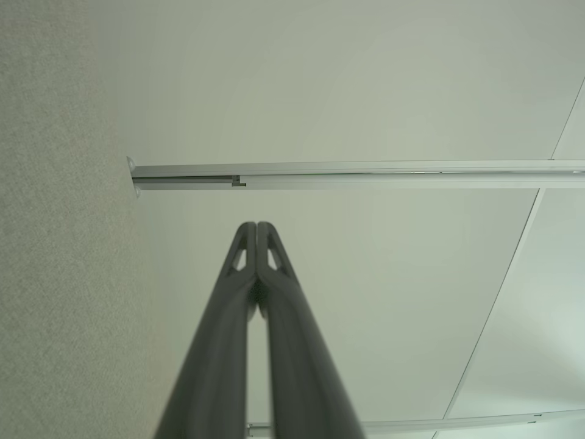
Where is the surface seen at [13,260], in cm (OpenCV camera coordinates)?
(-17.8, 2.7, 17.2)

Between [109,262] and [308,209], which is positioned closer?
[109,262]

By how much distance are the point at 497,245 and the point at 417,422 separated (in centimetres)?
82.8

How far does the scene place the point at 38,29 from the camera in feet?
0.655

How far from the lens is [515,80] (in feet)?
2.229

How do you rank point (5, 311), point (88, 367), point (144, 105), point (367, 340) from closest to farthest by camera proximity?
point (5, 311) < point (88, 367) < point (144, 105) < point (367, 340)

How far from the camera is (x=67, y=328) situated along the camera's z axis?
0.224 m

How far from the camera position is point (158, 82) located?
606mm

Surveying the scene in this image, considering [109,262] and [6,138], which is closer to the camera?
[6,138]

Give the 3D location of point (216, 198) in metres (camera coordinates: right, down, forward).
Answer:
(-0.193, -0.056, 0.749)

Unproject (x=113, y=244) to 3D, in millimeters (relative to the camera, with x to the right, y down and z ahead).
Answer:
(-199, 28, 316)

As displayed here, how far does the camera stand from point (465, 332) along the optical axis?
1035 mm

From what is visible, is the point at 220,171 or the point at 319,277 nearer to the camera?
the point at 220,171

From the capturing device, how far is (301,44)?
0.603 metres

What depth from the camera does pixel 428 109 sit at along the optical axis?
692 mm

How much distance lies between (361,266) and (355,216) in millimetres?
162

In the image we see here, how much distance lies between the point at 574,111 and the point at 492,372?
91.2 cm

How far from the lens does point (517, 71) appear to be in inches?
26.36

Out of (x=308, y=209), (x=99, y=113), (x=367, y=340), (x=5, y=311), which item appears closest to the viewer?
(x=5, y=311)

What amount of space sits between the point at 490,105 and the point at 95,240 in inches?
32.15

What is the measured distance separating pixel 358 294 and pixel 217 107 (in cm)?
66.3

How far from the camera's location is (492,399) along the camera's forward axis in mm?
1225

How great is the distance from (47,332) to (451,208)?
867mm
